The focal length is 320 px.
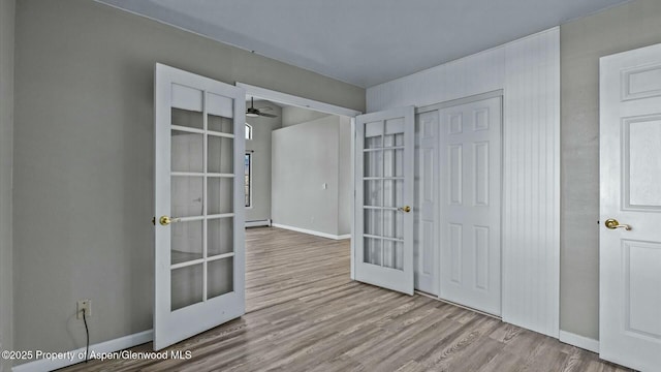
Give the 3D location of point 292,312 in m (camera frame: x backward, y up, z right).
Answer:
(-3.14, -1.25, -0.37)

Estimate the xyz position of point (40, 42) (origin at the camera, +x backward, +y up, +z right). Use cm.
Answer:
(-212, 95, -193)

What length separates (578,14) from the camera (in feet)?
8.04

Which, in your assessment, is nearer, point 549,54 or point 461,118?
point 549,54

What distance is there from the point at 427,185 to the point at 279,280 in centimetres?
223

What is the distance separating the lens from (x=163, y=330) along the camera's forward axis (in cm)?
241

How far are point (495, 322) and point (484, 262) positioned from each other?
549mm

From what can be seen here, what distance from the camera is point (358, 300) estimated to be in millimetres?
3494

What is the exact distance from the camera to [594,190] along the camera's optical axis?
8.02 feet

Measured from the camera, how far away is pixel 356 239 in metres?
4.25

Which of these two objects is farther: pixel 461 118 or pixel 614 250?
pixel 461 118

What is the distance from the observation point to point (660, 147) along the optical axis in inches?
83.3

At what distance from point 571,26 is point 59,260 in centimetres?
421

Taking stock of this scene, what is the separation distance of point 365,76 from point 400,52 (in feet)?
2.61

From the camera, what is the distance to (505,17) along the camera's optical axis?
249 centimetres

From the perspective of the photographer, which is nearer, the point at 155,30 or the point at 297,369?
the point at 297,369

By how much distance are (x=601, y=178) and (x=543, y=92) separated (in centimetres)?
84

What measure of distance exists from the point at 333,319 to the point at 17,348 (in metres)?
2.25

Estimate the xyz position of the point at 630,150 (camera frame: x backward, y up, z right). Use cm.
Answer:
(-223, 25, 210)

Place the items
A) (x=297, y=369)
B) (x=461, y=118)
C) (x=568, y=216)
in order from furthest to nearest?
1. (x=461, y=118)
2. (x=568, y=216)
3. (x=297, y=369)

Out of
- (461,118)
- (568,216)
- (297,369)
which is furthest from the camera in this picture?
(461,118)

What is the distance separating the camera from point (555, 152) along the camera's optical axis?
2.64 metres

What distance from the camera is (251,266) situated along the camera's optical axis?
16.0 ft
